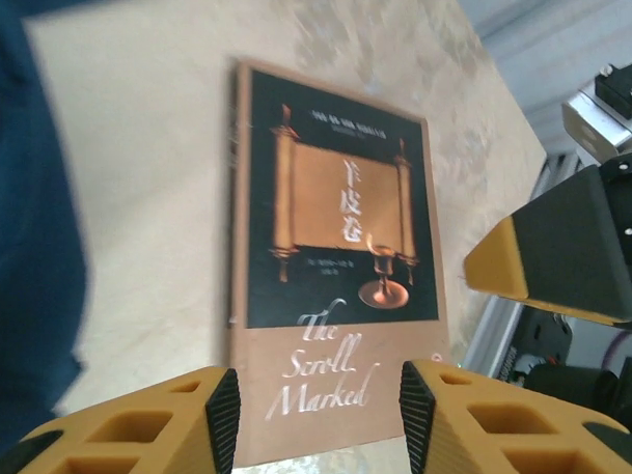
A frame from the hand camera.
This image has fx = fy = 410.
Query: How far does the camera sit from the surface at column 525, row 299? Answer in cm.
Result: 16 cm
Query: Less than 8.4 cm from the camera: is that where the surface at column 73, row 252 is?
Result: no
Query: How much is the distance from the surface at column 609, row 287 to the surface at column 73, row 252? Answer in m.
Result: 0.21 m
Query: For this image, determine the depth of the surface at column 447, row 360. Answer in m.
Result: 0.26 m
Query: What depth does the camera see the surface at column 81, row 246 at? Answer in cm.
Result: 17 cm
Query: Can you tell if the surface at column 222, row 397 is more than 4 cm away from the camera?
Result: yes
